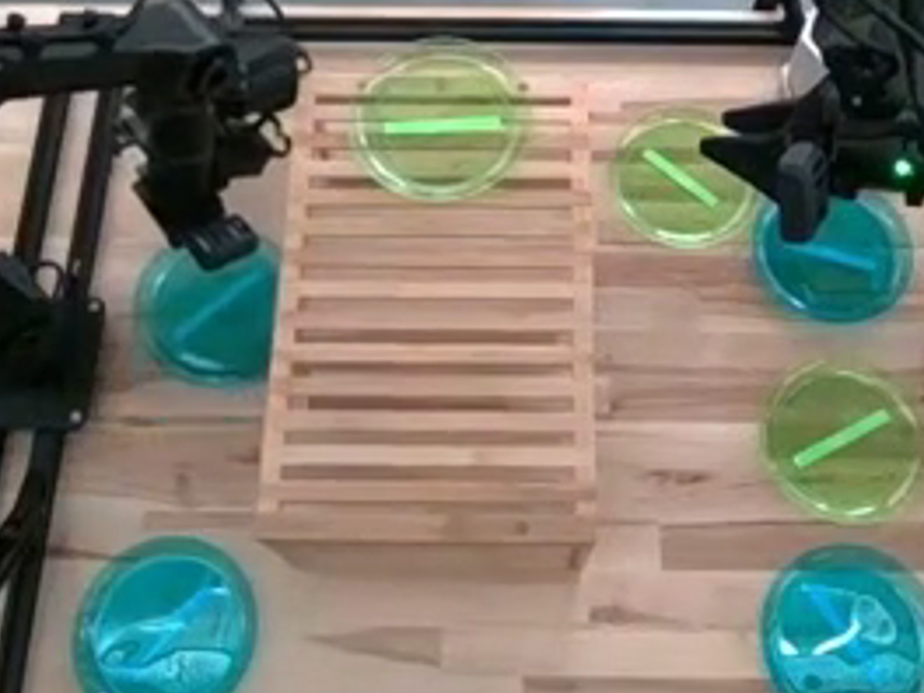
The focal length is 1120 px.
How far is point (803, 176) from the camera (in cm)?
65.3
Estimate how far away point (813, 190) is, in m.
0.658
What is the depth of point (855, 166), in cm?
70.4
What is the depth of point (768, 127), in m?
0.780
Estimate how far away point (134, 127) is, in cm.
102.3
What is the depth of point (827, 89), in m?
0.757
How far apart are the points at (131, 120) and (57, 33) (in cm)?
25.1
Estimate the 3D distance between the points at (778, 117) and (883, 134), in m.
0.095
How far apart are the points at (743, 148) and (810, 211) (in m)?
0.085
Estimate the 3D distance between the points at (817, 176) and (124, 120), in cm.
65.2
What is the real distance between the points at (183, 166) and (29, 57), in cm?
22.0
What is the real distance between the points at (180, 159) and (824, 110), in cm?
52.5
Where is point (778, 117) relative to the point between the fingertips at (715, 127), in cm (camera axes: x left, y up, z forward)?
-4.3, 0.7, -0.4
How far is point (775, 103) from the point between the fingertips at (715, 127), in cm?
4.4
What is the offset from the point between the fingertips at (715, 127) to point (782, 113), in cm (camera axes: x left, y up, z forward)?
-4.5, 0.9, -0.6
